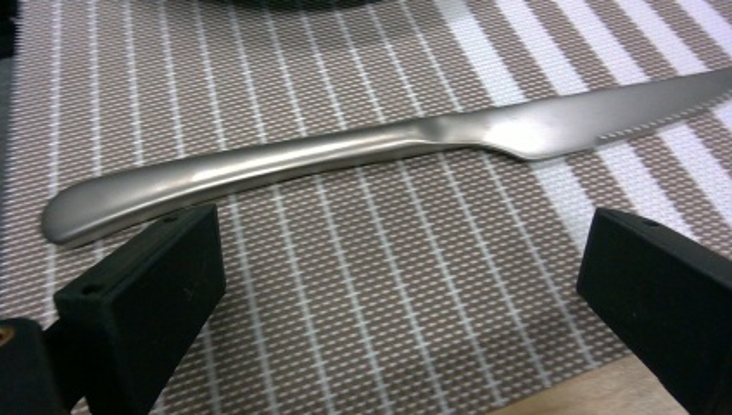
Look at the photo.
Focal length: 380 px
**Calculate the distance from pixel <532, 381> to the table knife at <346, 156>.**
76 mm

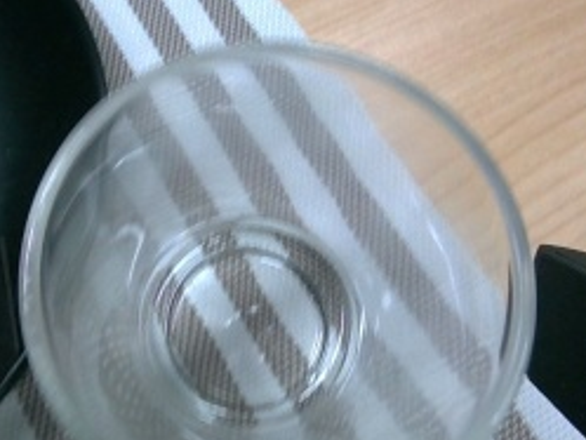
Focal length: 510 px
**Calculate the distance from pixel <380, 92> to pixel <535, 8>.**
75 mm

